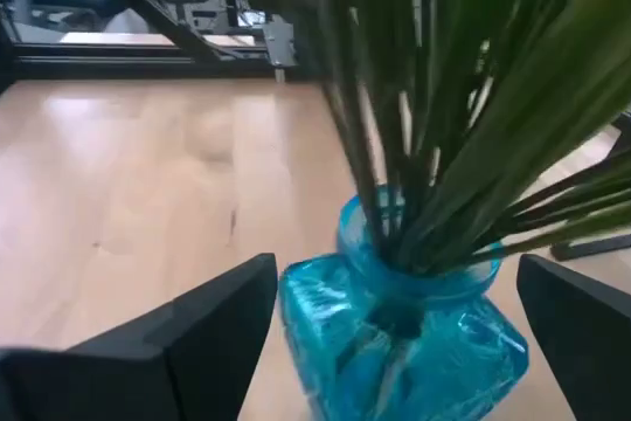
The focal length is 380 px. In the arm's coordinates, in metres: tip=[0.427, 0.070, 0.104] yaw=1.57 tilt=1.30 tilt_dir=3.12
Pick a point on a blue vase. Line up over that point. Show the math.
Blue vase: pixel (408, 350)
Going straight down, the gripper lands: below the image
Gap right in the image ≈ 0.003 m
Gap up in the image ≈ -0.012 m, after correcting for the viewing angle (in raw pixels, the point is above the landing spot)
Image right, in the arm's axes = (cos(yaw), sin(yaw)) = (cos(1.57), sin(1.57)) = (0.001, 1.000)
Image up, in the arm's axes = (-sin(yaw), cos(yaw)) = (-1.000, 0.001)
Move = gap right * image right + gap up * image up = 0.003 * (0.001, 1.000) + (-0.012) * (-1.000, 0.001) = (0.012, 0.003) m
Goal = tip + move = (0.427, 0.070) + (0.012, 0.003) = (0.439, 0.073) m
Distance to move = sqrt(0.012^2 + 0.003^2) = 0.012 m
Already lined up (within 0.02 m)? 0.012 < 0.02, so yes
